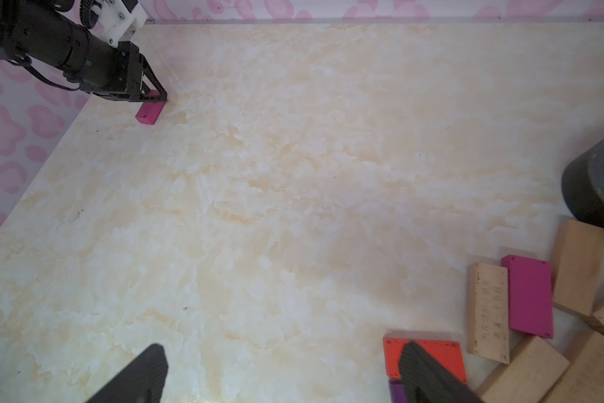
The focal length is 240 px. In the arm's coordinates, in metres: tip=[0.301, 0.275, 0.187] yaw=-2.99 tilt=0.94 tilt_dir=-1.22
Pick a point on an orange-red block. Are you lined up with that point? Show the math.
Orange-red block: pixel (390, 360)
Going straight down, the gripper lands at: (323, 349)
Offset right in the image: about 0.059 m
Offset up in the image: about -0.008 m
Image right, in the arm's axes = (cos(yaw), sin(yaw)) = (cos(-2.99), sin(-2.99)) = (-0.989, -0.151)
Image up, in the arm's axes = (-sin(yaw), cos(yaw)) = (0.151, -0.989)
Move = offset right * image right + offset up * image up = 0.059 * (-0.989, -0.151) + (-0.008) * (0.151, -0.989) = (-0.060, -0.001) m
Target = tip + move = (0.301, 0.275) + (-0.060, -0.001) = (0.241, 0.274) m
Distance to move = sqrt((-0.060)^2 + (-0.001)^2) = 0.060 m
Lined up (within 0.02 m)? 0.060 >= 0.02, so no
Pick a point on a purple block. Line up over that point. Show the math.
Purple block: pixel (399, 402)
Going straight down, the gripper lands at: (323, 349)
Offset right in the image: about 0.061 m
Offset up in the image: about -0.038 m
Image right, in the arm's axes = (cos(yaw), sin(yaw)) = (cos(-2.99), sin(-2.99)) = (-0.989, -0.151)
Image up, in the arm's axes = (-sin(yaw), cos(yaw)) = (0.151, -0.989)
Move = offset right * image right + offset up * image up = 0.061 * (-0.989, -0.151) + (-0.038) * (0.151, -0.989) = (-0.066, 0.028) m
Target = tip + move = (0.301, 0.275) + (-0.066, 0.028) = (0.235, 0.303) m
Distance to move = sqrt((-0.066)^2 + 0.028^2) = 0.072 m
Lined up before the move (within 0.02 m)? 0.072 >= 0.02, so no
